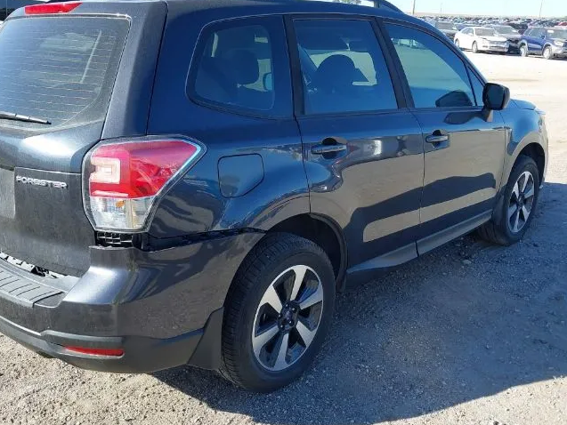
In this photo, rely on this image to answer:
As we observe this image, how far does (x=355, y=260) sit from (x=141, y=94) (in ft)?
5.41

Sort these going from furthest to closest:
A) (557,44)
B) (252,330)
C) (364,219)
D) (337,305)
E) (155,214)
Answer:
(557,44)
(337,305)
(364,219)
(252,330)
(155,214)

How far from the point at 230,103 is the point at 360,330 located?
1741mm

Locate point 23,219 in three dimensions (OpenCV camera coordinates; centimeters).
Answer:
(-112, 3, 258)

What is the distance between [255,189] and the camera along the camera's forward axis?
2686 millimetres

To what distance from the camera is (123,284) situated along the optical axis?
2.36 meters

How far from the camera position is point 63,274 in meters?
2.53

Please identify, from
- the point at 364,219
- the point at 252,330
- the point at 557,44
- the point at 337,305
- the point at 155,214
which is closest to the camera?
the point at 155,214

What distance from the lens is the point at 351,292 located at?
427 centimetres

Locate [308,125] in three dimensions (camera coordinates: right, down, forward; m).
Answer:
(0.12, -0.44, 3.02)

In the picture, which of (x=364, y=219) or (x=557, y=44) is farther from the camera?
(x=557, y=44)

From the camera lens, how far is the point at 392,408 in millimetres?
3022

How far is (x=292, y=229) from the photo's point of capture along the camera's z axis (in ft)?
10.3

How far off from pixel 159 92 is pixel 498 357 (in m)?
2.42

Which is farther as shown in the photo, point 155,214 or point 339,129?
point 339,129

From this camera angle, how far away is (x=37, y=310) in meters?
2.45

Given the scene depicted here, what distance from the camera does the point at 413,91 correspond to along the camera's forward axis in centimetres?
382

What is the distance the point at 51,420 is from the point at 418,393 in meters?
1.80

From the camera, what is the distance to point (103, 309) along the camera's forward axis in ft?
7.74

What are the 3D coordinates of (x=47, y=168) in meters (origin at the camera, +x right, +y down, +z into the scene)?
(-0.95, -0.18, 2.43)

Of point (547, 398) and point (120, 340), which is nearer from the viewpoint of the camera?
point (120, 340)

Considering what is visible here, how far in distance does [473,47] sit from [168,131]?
34.7 m

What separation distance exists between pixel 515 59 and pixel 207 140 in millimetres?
31395
